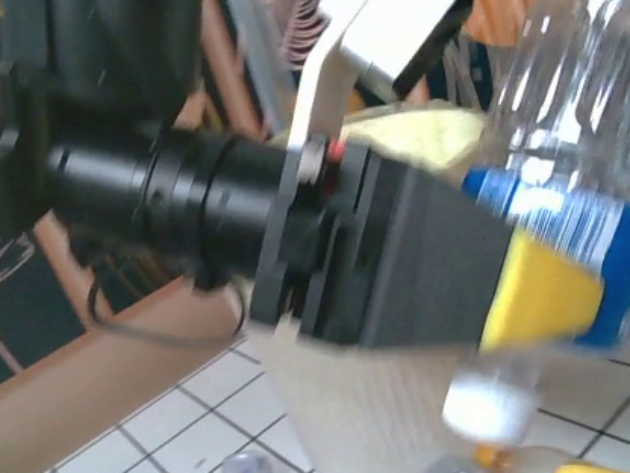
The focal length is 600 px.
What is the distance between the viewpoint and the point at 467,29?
72.0 centimetres

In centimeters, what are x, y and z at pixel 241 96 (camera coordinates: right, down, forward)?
(-11.9, -22.2, 96.3)

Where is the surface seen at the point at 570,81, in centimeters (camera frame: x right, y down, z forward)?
(7.8, -4.8, 19.8)

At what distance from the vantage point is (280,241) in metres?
0.184

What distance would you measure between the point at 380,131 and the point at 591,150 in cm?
44.0

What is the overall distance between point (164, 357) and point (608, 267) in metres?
0.813

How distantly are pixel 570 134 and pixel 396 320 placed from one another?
84 mm

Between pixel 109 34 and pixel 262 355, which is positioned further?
pixel 262 355

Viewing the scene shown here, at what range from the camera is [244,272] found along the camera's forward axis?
22.1 centimetres

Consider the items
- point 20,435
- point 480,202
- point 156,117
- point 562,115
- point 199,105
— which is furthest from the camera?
point 199,105

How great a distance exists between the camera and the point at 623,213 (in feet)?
0.607

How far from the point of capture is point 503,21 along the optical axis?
686mm

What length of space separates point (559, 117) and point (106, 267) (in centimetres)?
75.1

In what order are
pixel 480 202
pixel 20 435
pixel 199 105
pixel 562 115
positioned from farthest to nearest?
pixel 199 105 > pixel 20 435 > pixel 562 115 > pixel 480 202

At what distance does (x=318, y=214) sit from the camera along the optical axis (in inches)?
7.27

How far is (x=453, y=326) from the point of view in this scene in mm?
167

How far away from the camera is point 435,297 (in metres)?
0.167

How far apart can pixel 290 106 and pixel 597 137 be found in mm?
828

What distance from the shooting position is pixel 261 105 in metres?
0.986

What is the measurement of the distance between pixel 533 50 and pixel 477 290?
8.9 cm

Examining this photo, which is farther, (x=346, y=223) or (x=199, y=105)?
(x=199, y=105)

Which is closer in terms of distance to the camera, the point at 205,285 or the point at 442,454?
the point at 205,285

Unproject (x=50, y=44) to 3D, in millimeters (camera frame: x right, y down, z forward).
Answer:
(-94, -68, 209)
